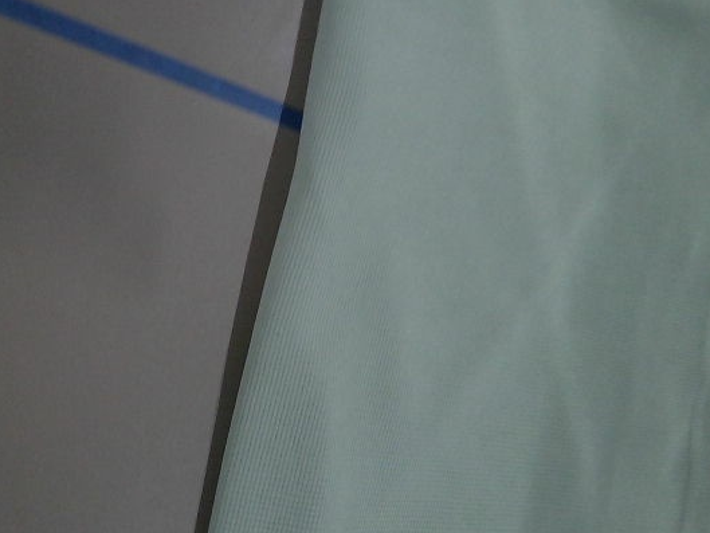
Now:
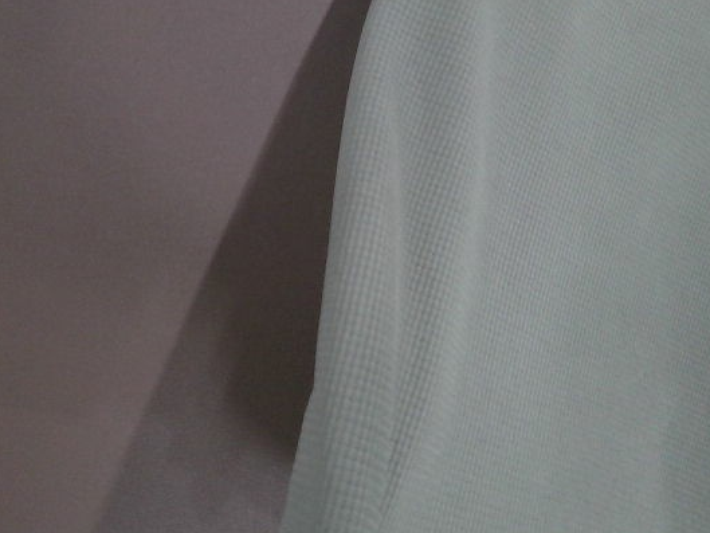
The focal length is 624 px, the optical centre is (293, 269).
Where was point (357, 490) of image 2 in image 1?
out of view
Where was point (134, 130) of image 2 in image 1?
out of view
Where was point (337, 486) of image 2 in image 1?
out of view
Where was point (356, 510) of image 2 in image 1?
out of view
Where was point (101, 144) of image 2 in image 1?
out of view
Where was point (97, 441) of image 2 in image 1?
out of view
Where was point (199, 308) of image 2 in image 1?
out of view
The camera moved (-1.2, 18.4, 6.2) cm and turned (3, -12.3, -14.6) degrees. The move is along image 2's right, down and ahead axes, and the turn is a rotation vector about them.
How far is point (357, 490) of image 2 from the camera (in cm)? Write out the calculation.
In image 1: out of view, so can't triangulate
Depth by eye: about 14.1 cm
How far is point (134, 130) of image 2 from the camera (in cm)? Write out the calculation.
In image 1: out of view, so can't triangulate
Depth by eye: about 20.1 cm
